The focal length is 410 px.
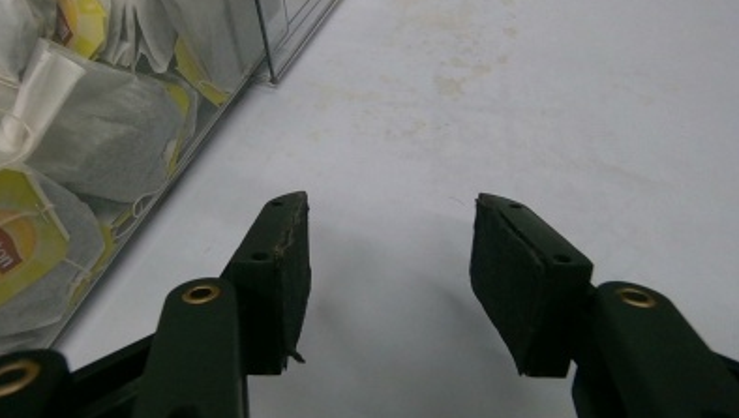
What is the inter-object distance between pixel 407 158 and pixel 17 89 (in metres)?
0.11

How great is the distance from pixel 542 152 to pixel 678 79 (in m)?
0.08

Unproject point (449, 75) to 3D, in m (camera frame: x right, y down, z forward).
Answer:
(0.033, -0.056, 0.172)

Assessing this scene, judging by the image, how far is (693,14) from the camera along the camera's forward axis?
7.85 inches

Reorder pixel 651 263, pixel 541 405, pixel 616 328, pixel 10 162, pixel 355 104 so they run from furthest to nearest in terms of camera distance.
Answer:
pixel 355 104 → pixel 651 263 → pixel 541 405 → pixel 10 162 → pixel 616 328

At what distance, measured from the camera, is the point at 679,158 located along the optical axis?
0.485 feet

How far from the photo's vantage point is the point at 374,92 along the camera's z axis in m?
0.17

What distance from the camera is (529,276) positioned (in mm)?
73

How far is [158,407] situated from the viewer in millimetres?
45

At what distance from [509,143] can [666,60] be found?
0.09 meters

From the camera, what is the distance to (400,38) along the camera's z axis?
0.19m

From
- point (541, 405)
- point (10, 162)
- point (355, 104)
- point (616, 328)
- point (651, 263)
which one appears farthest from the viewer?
point (355, 104)

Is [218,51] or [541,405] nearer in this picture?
[541,405]

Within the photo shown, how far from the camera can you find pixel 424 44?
0.605ft

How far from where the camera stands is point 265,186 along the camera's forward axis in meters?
0.14

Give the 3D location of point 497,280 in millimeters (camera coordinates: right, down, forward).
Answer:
(27, 15, 86)

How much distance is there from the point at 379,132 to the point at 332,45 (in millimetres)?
57

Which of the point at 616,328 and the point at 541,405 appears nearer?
the point at 616,328

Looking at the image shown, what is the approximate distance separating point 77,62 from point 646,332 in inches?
4.92

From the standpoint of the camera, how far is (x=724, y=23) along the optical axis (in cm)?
19.5

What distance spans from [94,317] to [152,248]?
0.97 inches

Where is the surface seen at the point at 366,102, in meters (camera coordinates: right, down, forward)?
(-0.001, -0.043, 0.163)

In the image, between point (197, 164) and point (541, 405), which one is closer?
point (541, 405)
